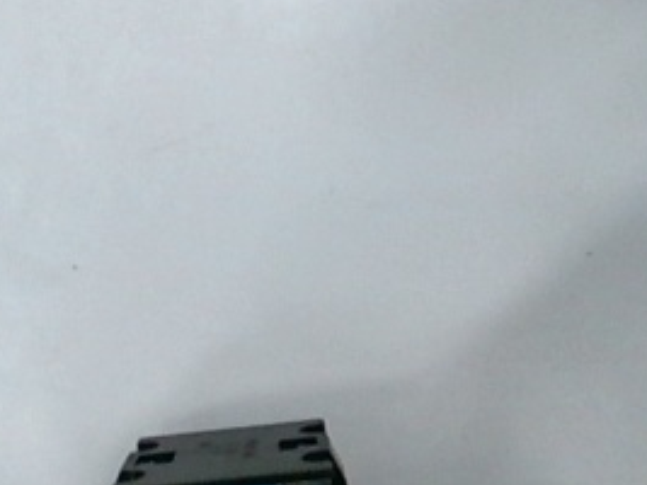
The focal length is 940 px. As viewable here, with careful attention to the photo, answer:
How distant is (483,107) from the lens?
0.172m

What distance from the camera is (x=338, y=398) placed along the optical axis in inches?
6.86

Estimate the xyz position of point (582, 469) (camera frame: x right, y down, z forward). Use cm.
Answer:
(4.8, 4.2, 17.6)

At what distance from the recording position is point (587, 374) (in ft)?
0.575

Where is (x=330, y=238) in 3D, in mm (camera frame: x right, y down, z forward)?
(1, -1, 172)

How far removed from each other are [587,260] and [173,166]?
7.8 cm

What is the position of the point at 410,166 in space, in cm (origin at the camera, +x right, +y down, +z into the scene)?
(1.6, -1.4, 17.2)

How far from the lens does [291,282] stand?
6.79 inches

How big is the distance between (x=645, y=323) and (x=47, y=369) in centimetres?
11.1

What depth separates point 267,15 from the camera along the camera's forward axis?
6.66 inches

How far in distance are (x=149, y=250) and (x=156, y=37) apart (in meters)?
0.039

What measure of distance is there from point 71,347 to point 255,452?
0.044 m

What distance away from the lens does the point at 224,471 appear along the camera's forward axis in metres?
0.141

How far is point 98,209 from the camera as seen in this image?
17.0 cm

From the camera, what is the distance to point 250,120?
0.557ft

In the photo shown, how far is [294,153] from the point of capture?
0.171 meters

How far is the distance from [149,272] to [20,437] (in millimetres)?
39
